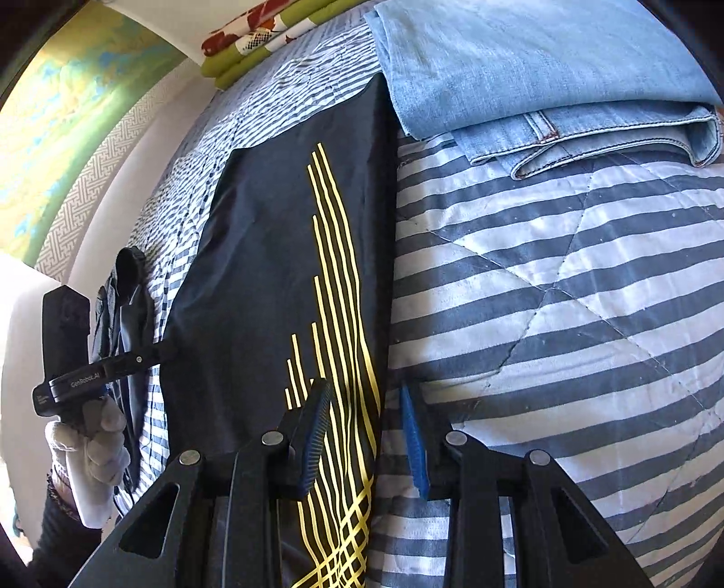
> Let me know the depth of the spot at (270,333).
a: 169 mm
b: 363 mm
a: 169 mm
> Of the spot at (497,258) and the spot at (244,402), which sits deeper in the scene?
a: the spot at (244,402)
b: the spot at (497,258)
a: the spot at (244,402)
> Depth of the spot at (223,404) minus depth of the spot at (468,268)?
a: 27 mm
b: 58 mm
b: 58 mm
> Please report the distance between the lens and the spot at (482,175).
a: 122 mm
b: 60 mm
a: 122 mm
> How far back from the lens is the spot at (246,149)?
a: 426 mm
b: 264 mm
b: 264 mm
